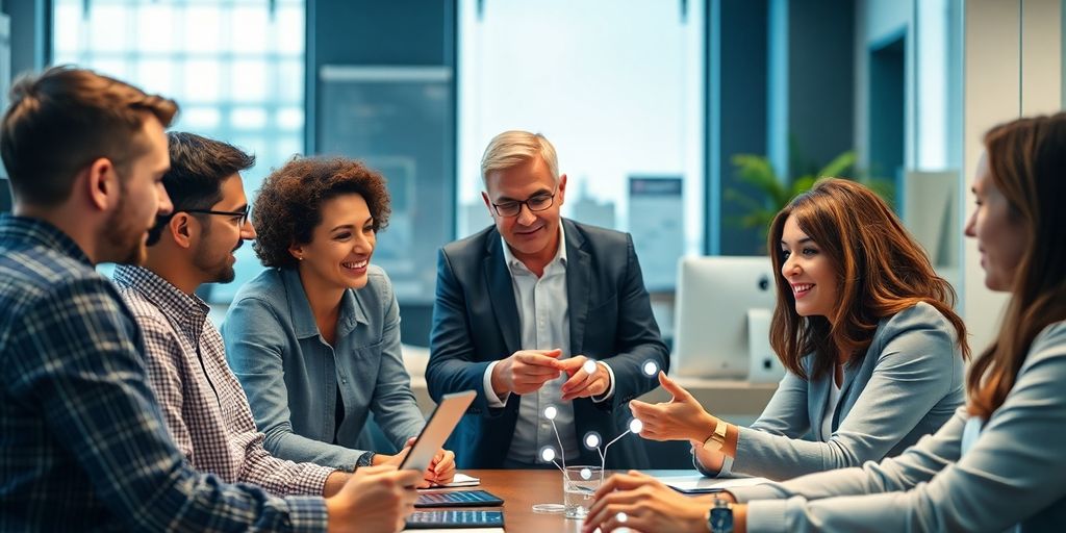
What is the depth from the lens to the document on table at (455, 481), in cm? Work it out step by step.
Opposite edges: (434, 485), (478, 485)
Physical size parallel to the image plane ≈ 10.6 cm
Apparent size = 478 - 434 = 44 px
Focal length ≈ 1040 px
Depth = focal length · physical size / apparent size = 1040 · 10.6 / 44 = 250.5 cm
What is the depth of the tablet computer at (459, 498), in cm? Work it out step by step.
Opposite edges: (416, 501), (503, 499)
Physical size parallel to the image plane ≈ 18.9 cm
Apparent size = √((503 - 416)² + (501 - 499)²) = 87 px
Depth = focal length · physical size / apparent size = 1040 · 18.9 / 87 = 225.9 cm
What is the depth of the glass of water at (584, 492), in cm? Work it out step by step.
Opposite edges: (581, 465), (581, 519)
Physical size parallel to the image plane ≈ 11.1 cm
Apparent size = 519 - 465 = 54 px
Depth = focal length · physical size / apparent size = 1040 · 11.1 / 54 = 213.8 cm
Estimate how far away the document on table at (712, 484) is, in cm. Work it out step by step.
Opposite edges: (660, 482), (767, 482)
Physical size parallel to the image plane ≈ 24.6 cm
Apparent size = 767 - 660 = 107 px
Depth = focal length · physical size / apparent size = 1040 · 24.6 / 107 = 239.1 cm
